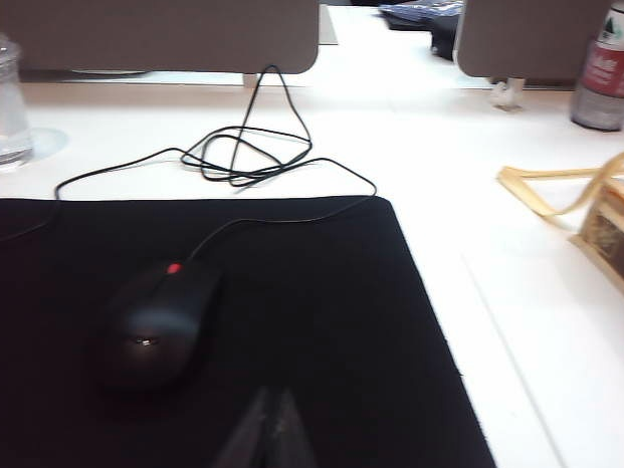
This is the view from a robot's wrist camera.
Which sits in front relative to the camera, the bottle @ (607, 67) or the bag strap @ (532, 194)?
the bag strap

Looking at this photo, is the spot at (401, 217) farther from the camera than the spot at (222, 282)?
yep

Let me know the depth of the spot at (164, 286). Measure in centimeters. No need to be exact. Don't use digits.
twenty-eight centimetres

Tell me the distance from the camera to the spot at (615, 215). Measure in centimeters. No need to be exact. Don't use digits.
thirty-three centimetres

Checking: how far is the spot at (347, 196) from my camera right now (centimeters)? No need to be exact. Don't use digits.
forty-two centimetres

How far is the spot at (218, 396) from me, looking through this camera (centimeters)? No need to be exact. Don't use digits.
twenty-four centimetres

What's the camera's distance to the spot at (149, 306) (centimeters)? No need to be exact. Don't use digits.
twenty-six centimetres

